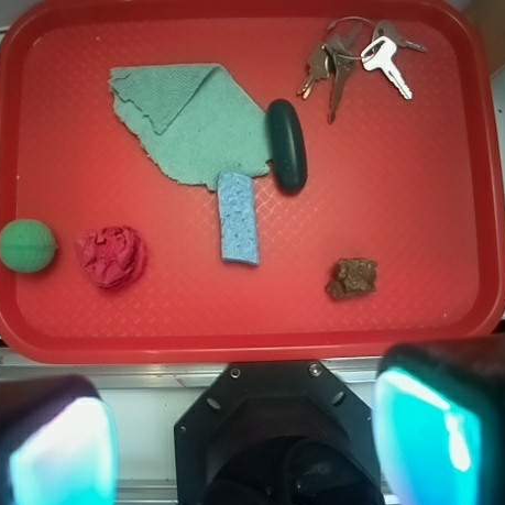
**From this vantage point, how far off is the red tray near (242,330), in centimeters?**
That's 30.9 cm.

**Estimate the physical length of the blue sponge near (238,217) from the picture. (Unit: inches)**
I'd put the blue sponge near (238,217) at 2.9 in.

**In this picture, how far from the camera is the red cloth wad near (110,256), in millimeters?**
Depth: 293 mm.

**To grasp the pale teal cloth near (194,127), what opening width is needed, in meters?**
Approximately 0.120 m.

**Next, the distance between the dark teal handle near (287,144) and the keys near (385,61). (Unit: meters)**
Around 0.130 m.

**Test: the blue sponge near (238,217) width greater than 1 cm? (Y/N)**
Y

